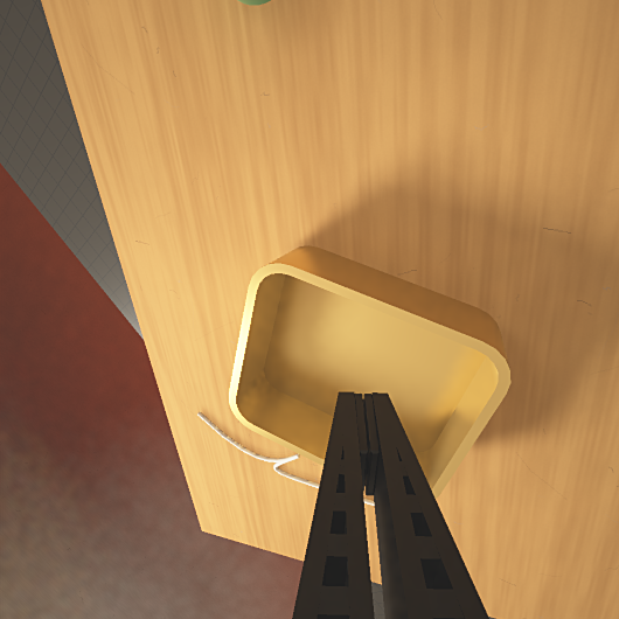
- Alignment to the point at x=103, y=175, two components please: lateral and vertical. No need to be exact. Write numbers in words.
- six inches left; two inches up
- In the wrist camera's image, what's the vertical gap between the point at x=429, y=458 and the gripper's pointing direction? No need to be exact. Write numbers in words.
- five inches down
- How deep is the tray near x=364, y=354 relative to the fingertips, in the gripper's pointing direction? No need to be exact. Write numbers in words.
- four inches
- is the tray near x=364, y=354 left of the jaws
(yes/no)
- no
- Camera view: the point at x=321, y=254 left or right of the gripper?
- left
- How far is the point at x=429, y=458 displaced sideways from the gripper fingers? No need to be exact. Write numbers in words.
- two inches right
